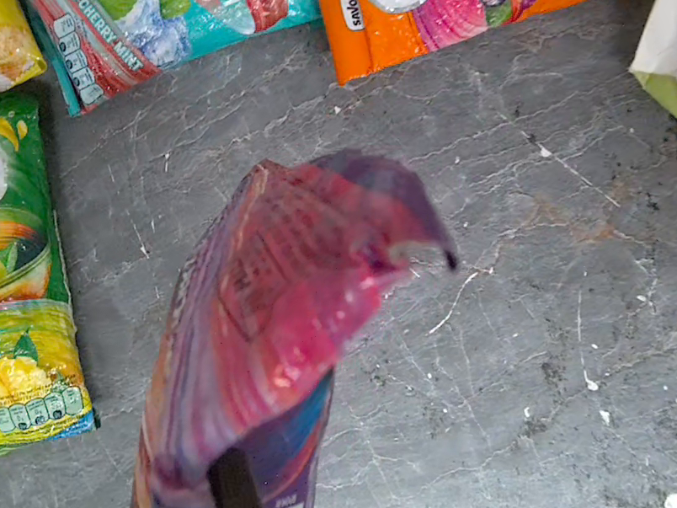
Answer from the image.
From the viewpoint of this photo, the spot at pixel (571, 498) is 27.9 cm away.
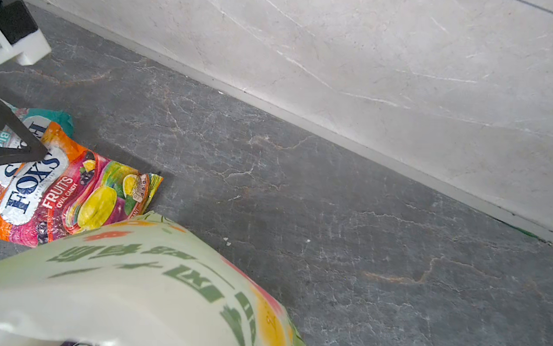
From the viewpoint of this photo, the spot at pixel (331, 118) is 48.3 cm away.
